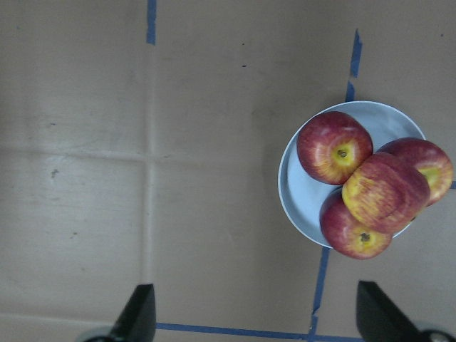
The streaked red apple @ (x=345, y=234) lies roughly 229 mm from the fingertips.
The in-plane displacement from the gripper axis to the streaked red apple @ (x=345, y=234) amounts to 114 mm right and 29 mm down.
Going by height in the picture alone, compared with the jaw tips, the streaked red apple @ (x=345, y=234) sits higher.
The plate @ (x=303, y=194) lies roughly 261 mm from the fingertips.
